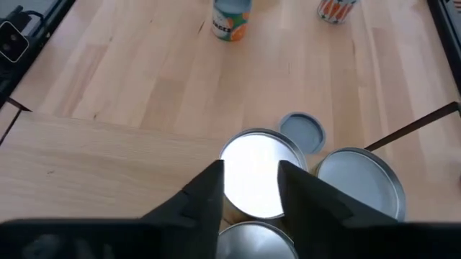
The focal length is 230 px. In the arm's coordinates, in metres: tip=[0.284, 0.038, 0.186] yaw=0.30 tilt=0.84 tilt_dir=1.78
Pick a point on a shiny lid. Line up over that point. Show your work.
Shiny lid: pixel (256, 173)
Where the gripper would land: (236, 193)
Error right in the image ~ 0.015 m
Error up in the image ~ 0.015 m
Image right, in the arm's axes = (cos(yaw), sin(yaw)) = (cos(0.30), sin(0.30)) = (0.955, 0.296)
Image up, in the arm's axes = (-sin(yaw), cos(yaw)) = (-0.296, 0.955)
Move = error right * image right + error up * image up = 0.015 * (0.955, 0.296) + 0.015 * (-0.296, 0.955) = (0.010, 0.019) m
Goal = tip + move = (0.284, 0.038) + (0.010, 0.019) = (0.294, 0.057) m
Length of the move = sqrt(0.010**2 + 0.019**2) = 0.021 m
Lined up before the move (within 0.02 m)? 0.021 >= 0.02, so no
